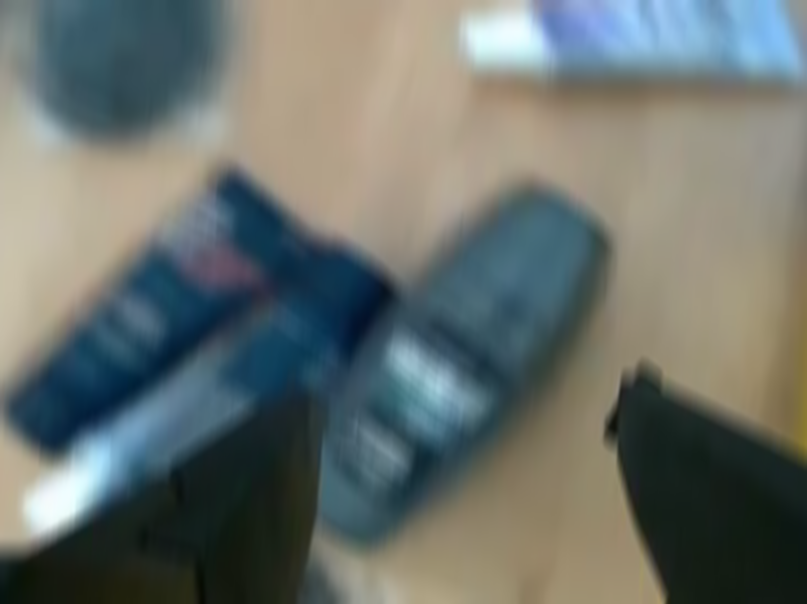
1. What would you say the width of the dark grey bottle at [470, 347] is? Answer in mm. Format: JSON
{"estimate_mm": 40}
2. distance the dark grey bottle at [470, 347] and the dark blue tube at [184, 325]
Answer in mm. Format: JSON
{"estimate_mm": 92}
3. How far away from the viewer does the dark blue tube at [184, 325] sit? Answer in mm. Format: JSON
{"estimate_mm": 218}
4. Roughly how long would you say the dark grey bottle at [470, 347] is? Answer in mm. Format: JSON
{"estimate_mm": 109}
